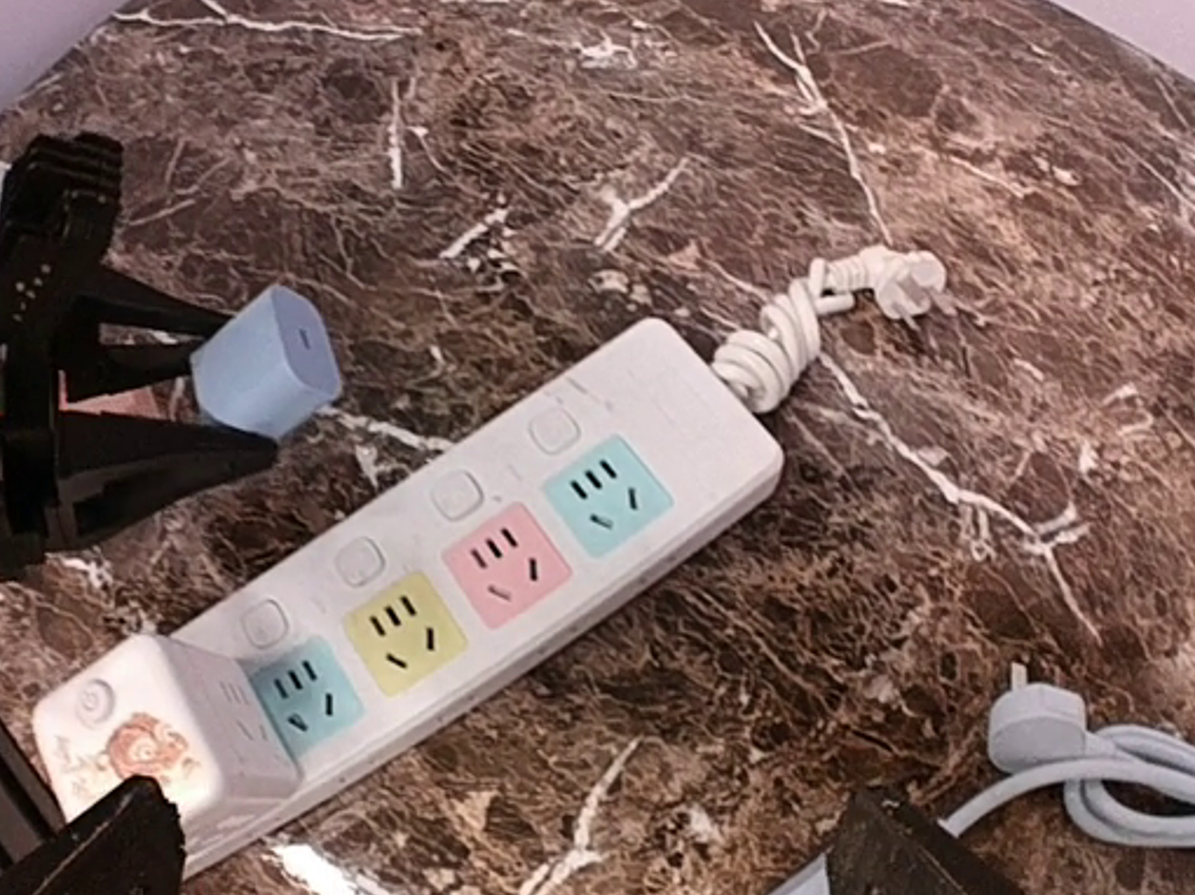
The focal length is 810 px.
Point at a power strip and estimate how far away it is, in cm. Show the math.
Position in the image: (586, 490)
Edge pixels: (377, 500), (500, 685)
Apparent size = √((500 − 377)² + (685 − 500)²) = 222 px
Real size ≈ 7.9 cm
Distance = focal length × real size ÷ apparent size = 810 × 7.9 ÷ 222 = 28.8 cm
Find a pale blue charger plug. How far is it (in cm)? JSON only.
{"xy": [263, 373], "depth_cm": 24.7}
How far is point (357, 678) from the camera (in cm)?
26.0
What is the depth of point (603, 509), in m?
0.272
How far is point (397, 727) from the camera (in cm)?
25.1
